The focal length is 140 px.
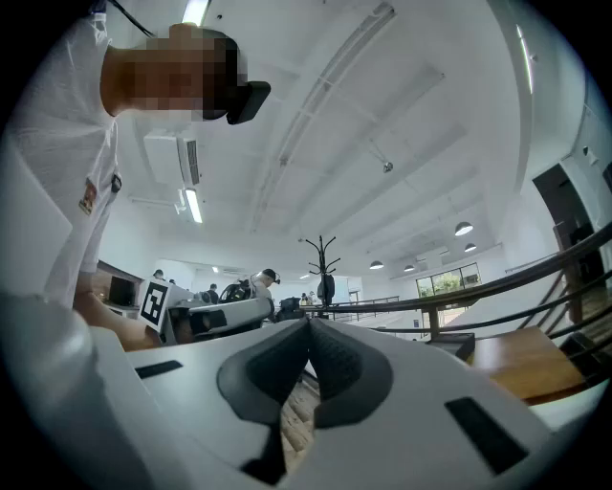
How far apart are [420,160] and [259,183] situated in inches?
177.85

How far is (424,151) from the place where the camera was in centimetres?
282.8

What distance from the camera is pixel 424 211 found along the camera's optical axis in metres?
4.858

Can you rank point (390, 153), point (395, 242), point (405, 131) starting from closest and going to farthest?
point (405, 131) < point (390, 153) < point (395, 242)

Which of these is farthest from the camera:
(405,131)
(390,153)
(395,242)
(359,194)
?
(395,242)

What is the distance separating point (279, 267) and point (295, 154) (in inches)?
192.20

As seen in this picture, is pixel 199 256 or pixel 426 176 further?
pixel 199 256

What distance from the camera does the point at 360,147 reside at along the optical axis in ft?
9.419

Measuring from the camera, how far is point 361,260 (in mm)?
7988

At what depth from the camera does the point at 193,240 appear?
17.327 feet

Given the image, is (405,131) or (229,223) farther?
(229,223)

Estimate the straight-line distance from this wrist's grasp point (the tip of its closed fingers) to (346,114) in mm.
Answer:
3524

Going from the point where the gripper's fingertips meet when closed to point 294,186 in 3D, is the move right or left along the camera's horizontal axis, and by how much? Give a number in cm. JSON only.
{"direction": "left", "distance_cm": 37.4}

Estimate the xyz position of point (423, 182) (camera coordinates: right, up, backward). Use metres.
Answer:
(3.826, 2.087, -3.769)

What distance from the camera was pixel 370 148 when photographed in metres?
2.952

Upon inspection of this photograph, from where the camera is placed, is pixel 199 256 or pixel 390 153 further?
pixel 199 256

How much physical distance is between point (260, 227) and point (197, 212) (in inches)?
107.34

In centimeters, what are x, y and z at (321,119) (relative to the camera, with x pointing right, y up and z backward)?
(29.6, 254.3, -234.3)

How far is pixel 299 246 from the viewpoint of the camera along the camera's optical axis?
699.4 centimetres

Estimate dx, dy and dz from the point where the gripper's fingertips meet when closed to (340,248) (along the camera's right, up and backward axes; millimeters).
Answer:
(1838, -98, -7561)

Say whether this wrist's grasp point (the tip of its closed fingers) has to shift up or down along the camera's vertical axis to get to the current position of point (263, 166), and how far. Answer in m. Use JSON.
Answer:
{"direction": "up", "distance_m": 1.902}

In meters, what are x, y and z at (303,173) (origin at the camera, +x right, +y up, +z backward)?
(-0.093, 1.940, -3.649)

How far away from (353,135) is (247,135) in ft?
7.512

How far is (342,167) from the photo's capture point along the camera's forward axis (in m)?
3.401

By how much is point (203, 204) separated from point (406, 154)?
624.1 cm

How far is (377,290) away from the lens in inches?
294.74

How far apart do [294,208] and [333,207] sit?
4.705 ft
